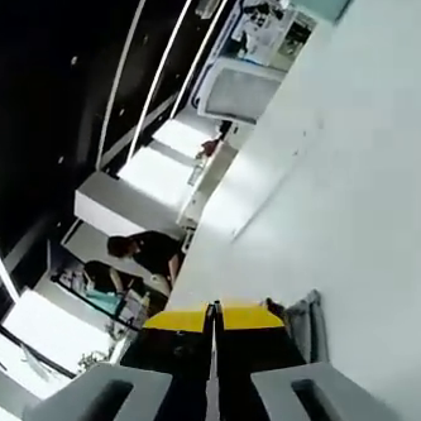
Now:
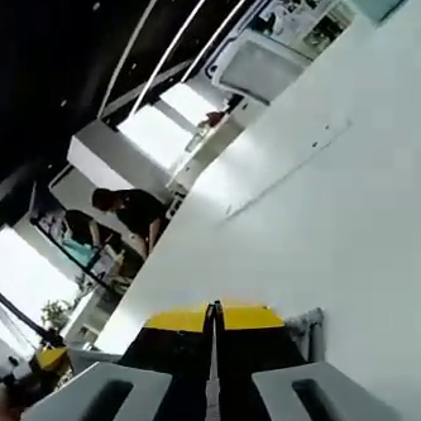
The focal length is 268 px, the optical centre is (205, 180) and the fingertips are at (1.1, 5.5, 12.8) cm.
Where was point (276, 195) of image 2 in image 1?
[273, 207]
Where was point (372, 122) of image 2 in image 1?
[345, 120]
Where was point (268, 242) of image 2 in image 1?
[274, 252]
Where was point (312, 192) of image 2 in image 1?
[304, 198]
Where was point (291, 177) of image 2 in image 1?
[283, 188]
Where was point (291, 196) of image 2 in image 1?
[287, 206]
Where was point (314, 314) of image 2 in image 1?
[311, 296]
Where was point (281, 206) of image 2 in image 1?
[279, 217]
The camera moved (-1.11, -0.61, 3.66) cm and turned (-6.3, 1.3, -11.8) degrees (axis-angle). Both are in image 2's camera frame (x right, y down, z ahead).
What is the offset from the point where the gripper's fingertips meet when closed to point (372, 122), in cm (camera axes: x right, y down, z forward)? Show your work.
Same point in image 1: (345, 120)
Lens distortion: too large to triangulate
Depth ≈ 24.5 cm
Right of the camera ≈ 18.0 cm
Down from the camera ≈ -6.3 cm
Offset = (right, down, depth) − fingertips = (18.0, -6.3, 24.5) − (1.1, 5.5, 12.8) = (16.9, -11.8, 11.7) cm
Would closing now pinch that exact spot? no
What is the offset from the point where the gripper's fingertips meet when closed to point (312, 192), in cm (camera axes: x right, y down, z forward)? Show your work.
Same point in image 1: (304, 198)
Lens distortion: too large to triangulate
Depth ≈ 26.9 cm
Right of the camera ≈ 11.4 cm
Down from the camera ≈ 1.3 cm
Offset = (right, down, depth) − fingertips = (11.4, 1.3, 26.9) − (1.1, 5.5, 12.8) = (10.3, -4.2, 14.1) cm
Would closing now pinch that exact spot? no
